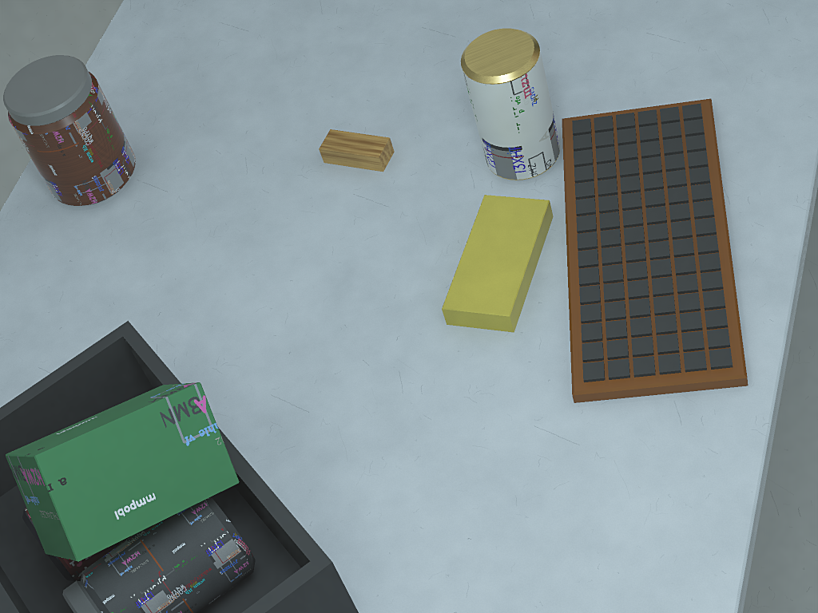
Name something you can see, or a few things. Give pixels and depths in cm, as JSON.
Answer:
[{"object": "box", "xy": [498, 263], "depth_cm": 123.5}, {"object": "keyboard", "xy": [649, 255], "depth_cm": 121.6}]

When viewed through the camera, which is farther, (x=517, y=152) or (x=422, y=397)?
(x=517, y=152)

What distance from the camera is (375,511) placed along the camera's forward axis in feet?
3.729

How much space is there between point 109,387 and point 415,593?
316 mm

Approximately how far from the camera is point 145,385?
1249mm

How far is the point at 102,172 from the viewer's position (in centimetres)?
139.5

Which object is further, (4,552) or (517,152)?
(517,152)

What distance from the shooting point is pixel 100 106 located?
4.487 ft

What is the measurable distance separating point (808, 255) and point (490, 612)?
105.9 cm

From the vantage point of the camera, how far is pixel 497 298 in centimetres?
121.2

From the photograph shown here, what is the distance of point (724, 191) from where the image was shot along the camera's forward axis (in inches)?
49.59

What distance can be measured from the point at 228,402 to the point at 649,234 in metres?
0.367

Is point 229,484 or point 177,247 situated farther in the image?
point 177,247

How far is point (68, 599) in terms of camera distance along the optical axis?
41.72 inches

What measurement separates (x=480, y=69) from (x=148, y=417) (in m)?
0.408

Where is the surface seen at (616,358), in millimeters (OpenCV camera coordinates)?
(158, 40, 1158)

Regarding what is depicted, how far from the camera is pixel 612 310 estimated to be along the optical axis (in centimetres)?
118.5

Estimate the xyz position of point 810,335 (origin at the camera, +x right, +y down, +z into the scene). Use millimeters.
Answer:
(500, 36, 1892)
